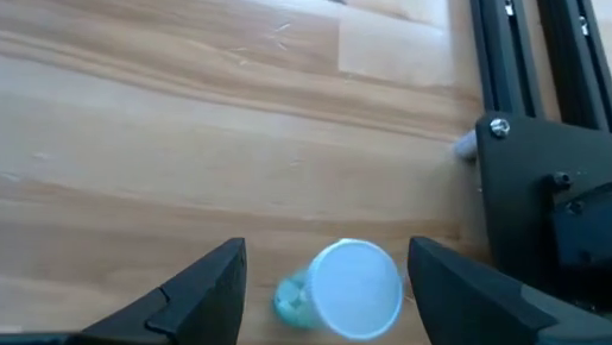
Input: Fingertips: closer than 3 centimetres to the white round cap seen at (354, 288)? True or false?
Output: true
